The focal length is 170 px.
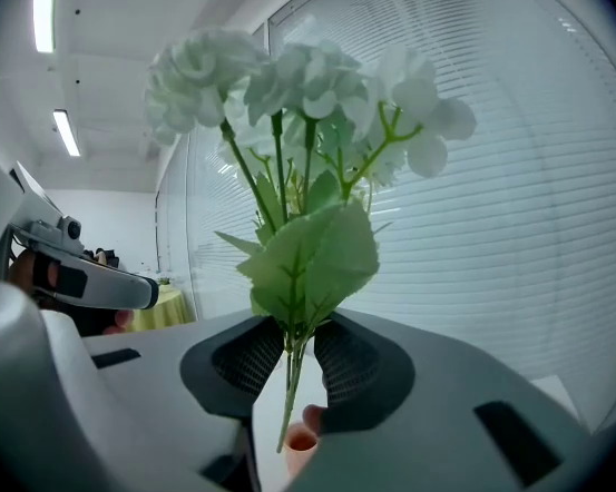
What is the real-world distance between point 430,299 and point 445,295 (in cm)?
3.0

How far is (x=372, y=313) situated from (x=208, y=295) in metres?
0.981

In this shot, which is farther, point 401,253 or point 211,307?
point 211,307

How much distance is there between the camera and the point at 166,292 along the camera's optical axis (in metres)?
1.349

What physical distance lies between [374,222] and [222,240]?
2.285ft

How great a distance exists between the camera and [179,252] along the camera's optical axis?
1.353 meters

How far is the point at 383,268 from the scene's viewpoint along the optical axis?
0.347 m

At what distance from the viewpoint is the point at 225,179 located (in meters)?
0.703

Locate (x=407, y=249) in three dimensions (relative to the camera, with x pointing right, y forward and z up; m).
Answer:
(0.199, 0.313, -0.011)

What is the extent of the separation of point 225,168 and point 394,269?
80.4 centimetres

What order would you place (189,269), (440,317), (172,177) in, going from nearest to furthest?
(440,317)
(189,269)
(172,177)

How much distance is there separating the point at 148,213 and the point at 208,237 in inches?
130.75

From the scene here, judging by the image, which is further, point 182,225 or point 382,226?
point 182,225

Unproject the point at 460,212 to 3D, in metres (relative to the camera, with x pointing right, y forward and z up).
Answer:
(0.278, 0.242, 0.054)

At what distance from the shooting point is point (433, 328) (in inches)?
11.34

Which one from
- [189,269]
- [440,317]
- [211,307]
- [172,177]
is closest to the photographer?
[440,317]

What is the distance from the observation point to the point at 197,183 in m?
0.956

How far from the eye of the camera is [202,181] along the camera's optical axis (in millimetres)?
902

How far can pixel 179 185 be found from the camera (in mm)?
1290

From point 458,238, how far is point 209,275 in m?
1.090

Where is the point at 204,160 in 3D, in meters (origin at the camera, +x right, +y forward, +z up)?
(-0.660, 0.877, 0.528)

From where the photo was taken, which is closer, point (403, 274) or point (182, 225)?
point (403, 274)

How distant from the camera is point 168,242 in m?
1.750
